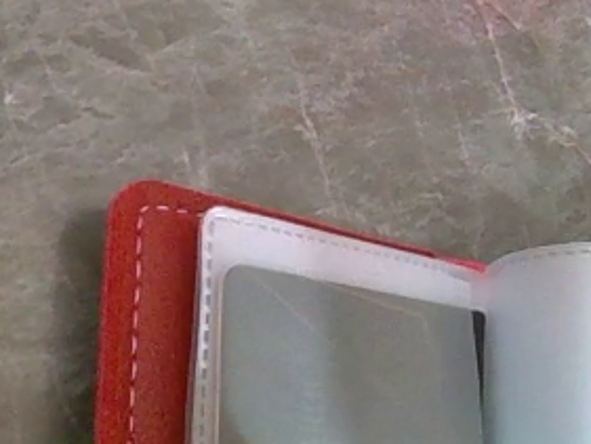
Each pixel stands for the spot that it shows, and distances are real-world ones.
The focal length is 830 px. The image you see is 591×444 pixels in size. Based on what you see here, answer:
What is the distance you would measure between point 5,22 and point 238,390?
0.05 meters

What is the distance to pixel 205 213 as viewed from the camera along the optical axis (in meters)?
0.10

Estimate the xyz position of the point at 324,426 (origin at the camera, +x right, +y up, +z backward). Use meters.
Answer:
(0.004, -0.026, -0.105)

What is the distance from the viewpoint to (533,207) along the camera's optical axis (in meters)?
0.16

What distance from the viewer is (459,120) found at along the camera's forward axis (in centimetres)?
15.0

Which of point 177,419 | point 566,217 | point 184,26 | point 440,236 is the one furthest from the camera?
point 566,217

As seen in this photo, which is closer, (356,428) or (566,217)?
(356,428)

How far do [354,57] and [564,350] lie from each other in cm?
5.6

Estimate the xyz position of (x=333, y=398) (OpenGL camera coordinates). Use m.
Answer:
(0.005, -0.023, -0.107)

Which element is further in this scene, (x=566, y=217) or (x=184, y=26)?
(x=566, y=217)

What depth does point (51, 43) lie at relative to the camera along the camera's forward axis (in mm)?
105

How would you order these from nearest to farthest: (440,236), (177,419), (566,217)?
(177,419) < (440,236) < (566,217)

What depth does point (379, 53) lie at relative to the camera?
142 mm

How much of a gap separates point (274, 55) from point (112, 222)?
4.4 cm

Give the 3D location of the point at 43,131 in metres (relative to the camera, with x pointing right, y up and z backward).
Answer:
(-0.032, 0.011, -0.102)

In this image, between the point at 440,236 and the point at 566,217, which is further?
the point at 566,217

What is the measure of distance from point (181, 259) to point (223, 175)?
0.02 metres

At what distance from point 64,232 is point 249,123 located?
0.113ft

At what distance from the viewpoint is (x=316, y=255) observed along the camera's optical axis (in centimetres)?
11.0

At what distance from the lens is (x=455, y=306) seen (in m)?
0.12

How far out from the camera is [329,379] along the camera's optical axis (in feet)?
0.35

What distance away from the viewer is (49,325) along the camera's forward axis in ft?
0.32
